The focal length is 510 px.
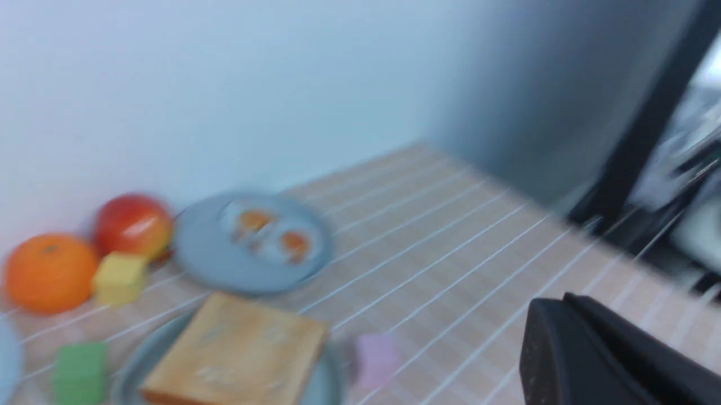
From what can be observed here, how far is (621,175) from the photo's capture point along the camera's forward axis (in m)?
0.828

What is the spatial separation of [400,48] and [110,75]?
0.443 meters

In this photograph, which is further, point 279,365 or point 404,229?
point 404,229

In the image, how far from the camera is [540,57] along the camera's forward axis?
3.863 ft

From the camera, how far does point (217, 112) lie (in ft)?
1.928

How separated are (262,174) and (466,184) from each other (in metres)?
0.431

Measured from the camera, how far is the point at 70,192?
0.503 meters

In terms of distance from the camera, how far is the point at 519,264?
2.526 ft

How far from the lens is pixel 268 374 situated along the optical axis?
1.386 ft

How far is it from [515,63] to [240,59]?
72.0 cm

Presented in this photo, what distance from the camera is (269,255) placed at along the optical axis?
0.625 meters

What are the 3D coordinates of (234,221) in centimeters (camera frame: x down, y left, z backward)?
(1.6, 16.7, -65.5)

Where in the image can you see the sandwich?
[236,354]

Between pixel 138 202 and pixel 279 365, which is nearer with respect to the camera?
pixel 279 365

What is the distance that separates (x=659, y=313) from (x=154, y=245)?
0.677m

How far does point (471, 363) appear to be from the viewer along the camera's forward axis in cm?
56.9

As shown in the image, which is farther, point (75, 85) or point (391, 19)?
point (391, 19)

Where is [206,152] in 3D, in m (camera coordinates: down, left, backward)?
(-0.067, 0.186, -0.605)
